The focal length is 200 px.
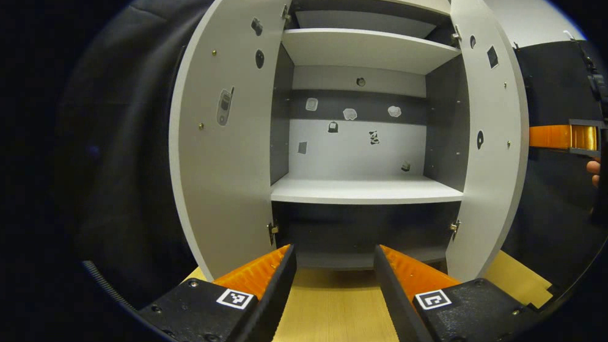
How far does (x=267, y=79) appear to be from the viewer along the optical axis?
315 millimetres

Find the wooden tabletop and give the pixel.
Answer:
(338, 319)

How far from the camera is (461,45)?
10.41 inches

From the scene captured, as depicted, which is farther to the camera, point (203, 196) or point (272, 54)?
point (272, 54)

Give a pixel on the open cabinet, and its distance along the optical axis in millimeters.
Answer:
(368,124), 602 millimeters

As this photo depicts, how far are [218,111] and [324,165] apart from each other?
49.7 cm

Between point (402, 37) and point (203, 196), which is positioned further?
point (402, 37)

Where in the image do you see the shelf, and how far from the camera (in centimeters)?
(368,190), 42.6 centimeters

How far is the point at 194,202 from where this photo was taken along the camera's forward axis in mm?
159

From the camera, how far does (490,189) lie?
23.3 cm

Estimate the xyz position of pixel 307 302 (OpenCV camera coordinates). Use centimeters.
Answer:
(-0.9, 37.8, 39.1)

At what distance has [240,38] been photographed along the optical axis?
18.1 cm

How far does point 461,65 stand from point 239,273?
60.2 cm

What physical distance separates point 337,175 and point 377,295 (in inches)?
17.65

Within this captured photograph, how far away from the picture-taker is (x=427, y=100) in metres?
0.541

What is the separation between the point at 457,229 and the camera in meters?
0.322

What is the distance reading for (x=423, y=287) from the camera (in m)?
0.073

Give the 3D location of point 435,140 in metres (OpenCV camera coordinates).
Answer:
(0.411, -0.107, 0.505)

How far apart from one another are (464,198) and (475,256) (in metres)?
0.155

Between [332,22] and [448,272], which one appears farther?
[332,22]
